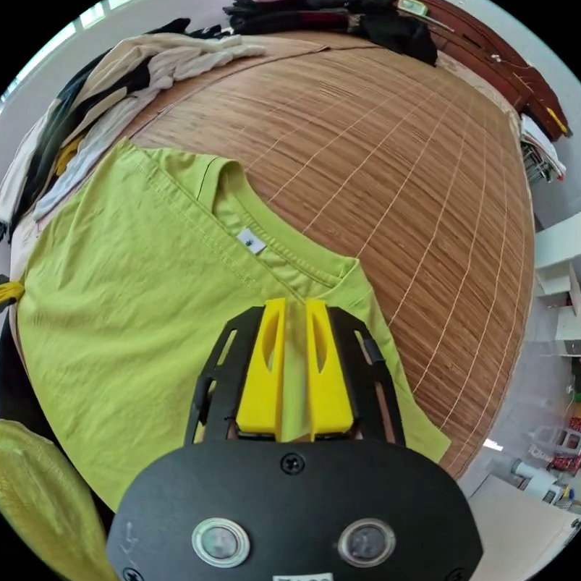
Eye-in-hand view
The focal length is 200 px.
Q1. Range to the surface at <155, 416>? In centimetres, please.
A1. From the lens, the surface at <155, 416> is about 14.5 cm away.

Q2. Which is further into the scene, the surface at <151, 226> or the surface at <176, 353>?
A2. Depth comparison of the surface at <151, 226> and the surface at <176, 353>: the farther is the surface at <151, 226>.

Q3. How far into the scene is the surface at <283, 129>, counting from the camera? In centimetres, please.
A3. From where the picture was taken, the surface at <283, 129> is about 24.2 cm away.

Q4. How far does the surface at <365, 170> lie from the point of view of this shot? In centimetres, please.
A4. In this image, the depth of the surface at <365, 170> is roughly 23.0 cm.

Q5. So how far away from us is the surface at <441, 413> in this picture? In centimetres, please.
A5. Seen from the camera, the surface at <441, 413> lies at a depth of 16.3 cm.

